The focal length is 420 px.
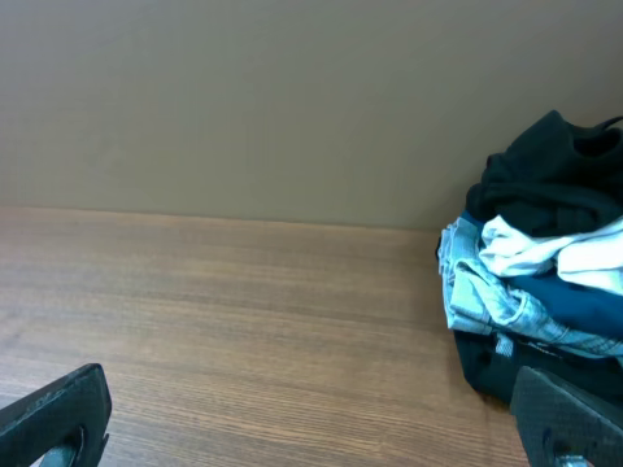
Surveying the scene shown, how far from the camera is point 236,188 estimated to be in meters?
0.650

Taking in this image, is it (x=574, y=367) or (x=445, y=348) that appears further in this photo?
(x=445, y=348)

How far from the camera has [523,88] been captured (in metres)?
0.499

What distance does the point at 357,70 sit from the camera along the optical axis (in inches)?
20.86

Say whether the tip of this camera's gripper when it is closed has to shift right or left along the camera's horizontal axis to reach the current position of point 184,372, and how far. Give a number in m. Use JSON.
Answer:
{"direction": "left", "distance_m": 0.112}

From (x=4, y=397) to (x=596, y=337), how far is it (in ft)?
1.553

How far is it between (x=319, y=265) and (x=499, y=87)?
0.309m

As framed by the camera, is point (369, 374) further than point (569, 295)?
Yes

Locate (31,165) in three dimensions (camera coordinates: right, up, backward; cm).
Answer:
(-46.9, 11.4, -71.1)

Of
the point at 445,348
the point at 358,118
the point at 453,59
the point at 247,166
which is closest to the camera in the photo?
the point at 445,348

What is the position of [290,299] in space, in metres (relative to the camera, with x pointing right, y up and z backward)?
(-0.023, -0.073, -0.468)

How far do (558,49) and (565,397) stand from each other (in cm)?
51.8

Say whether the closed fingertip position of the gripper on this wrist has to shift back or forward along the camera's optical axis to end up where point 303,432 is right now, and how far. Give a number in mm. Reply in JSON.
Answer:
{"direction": "forward", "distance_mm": 214}

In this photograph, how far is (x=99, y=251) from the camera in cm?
59.0

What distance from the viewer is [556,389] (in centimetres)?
8.0

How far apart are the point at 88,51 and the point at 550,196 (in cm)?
61.4

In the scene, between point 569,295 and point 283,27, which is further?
point 283,27

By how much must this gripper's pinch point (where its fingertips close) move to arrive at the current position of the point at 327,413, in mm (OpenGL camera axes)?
(11, -104, -229)

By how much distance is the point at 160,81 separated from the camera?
0.592 meters

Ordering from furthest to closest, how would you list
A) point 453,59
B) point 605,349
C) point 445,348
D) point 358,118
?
1. point 358,118
2. point 453,59
3. point 445,348
4. point 605,349

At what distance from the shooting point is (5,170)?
28.61 inches

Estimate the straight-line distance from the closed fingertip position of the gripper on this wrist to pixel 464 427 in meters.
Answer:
0.263

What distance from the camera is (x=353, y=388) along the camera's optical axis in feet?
1.133

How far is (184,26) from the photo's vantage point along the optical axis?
54.9 centimetres

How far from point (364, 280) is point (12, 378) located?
0.354m

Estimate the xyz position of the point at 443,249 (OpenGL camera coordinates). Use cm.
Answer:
(14.9, -1.8, -47.3)

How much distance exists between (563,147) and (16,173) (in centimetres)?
81.3
